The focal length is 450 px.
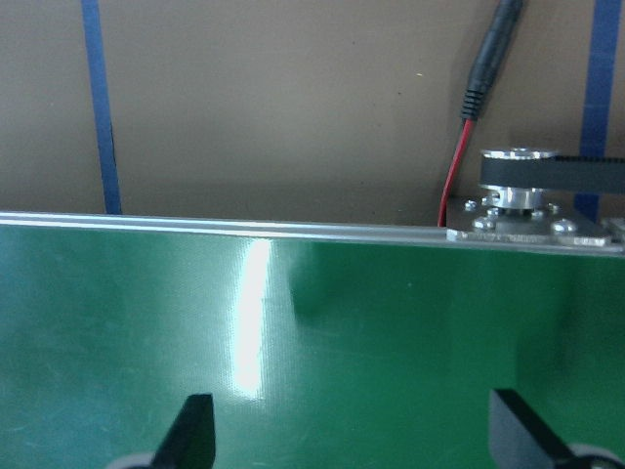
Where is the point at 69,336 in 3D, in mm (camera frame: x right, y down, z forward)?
(-109, 46, 197)

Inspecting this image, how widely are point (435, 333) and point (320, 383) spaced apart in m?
0.048

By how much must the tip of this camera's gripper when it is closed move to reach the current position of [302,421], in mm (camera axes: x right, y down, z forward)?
(-17, 14, 17)

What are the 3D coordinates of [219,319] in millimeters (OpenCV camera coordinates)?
(-38, 34, 175)

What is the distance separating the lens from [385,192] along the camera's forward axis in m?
0.218

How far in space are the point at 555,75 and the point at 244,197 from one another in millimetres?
154

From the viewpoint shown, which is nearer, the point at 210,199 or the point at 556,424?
the point at 556,424

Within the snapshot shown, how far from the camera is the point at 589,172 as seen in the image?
0.148m

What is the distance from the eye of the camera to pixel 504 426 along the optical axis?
0.133 metres

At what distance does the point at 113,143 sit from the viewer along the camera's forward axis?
9.82 inches

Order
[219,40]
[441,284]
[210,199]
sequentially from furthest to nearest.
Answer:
[210,199] → [219,40] → [441,284]

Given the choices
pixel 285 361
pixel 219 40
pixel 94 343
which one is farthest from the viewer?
pixel 219 40

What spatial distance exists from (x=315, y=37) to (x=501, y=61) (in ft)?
0.272

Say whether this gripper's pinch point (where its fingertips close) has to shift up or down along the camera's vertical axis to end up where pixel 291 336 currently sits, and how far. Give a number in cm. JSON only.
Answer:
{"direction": "up", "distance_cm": 2.1}

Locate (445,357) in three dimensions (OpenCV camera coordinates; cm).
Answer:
(4.4, 4.3, 15.6)

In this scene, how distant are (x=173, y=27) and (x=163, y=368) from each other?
0.164 meters

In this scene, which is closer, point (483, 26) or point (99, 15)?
point (483, 26)

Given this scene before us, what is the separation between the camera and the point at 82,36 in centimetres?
23.9

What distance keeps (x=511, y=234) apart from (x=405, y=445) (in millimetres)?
87

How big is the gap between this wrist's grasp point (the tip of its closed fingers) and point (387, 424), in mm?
20

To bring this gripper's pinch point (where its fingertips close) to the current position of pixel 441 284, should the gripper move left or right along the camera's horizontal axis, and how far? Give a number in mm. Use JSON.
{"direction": "right", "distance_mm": 30}

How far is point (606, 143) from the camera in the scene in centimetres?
19.0

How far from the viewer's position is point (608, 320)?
14.0 centimetres

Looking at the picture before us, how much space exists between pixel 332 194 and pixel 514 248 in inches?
4.02

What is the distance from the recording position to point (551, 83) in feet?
0.624

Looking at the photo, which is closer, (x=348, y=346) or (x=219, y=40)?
(x=348, y=346)

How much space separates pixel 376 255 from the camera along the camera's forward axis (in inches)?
6.02
